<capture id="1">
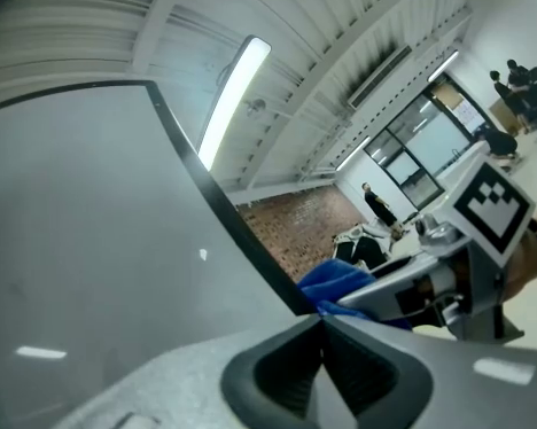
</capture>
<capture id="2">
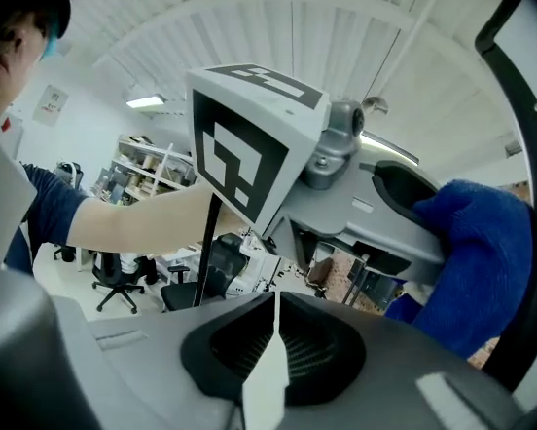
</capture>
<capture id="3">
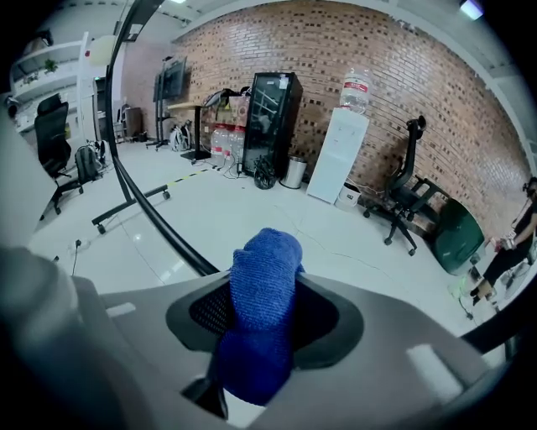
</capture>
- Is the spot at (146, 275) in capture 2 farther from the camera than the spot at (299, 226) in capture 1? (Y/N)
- N.
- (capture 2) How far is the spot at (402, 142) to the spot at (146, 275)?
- 11.6 feet.
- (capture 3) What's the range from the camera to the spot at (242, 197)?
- 3.0 feet.
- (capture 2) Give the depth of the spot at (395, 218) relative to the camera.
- 0.2 feet.
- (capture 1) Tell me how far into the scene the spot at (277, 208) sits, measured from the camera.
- 8.8 feet.
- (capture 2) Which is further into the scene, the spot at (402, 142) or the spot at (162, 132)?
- The spot at (162, 132).
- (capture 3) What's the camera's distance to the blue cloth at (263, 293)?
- 0.2 feet.
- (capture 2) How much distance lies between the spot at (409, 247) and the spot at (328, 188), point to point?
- 0.2 feet.
